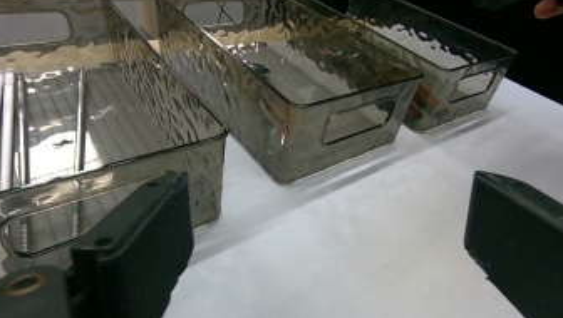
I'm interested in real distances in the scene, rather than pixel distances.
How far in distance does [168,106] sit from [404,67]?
21.6 cm

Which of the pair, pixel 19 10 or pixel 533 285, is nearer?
pixel 533 285

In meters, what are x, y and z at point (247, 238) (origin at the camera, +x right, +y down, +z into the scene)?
(-0.023, 0.055, 0.252)

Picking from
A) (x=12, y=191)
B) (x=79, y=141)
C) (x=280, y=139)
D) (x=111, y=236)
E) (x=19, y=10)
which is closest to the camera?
(x=111, y=236)

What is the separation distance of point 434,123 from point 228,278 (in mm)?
288

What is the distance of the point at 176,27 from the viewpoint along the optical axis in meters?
0.374

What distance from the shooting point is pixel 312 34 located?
437 millimetres

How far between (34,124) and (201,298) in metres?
0.220

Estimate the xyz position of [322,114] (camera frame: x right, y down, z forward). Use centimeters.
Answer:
(3.1, -3.3, 26.8)

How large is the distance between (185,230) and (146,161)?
11.4 cm

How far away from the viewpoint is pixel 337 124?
37.7 cm

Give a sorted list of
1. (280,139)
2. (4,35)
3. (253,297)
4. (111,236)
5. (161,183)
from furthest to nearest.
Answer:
1. (4,35)
2. (280,139)
3. (253,297)
4. (161,183)
5. (111,236)

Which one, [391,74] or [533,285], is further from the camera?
[391,74]

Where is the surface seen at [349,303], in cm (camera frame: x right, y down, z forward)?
(4.3, 9.0, 22.2)

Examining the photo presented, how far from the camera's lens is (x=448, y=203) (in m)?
0.309

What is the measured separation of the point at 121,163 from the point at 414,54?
304 millimetres

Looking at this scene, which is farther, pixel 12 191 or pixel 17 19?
pixel 17 19

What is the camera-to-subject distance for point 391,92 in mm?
306

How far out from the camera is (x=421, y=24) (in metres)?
0.514

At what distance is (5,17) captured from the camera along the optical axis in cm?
36.8

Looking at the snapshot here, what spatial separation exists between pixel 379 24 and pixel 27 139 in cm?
49.4

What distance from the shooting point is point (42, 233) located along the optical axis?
233 mm

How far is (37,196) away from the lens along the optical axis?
0.169 meters
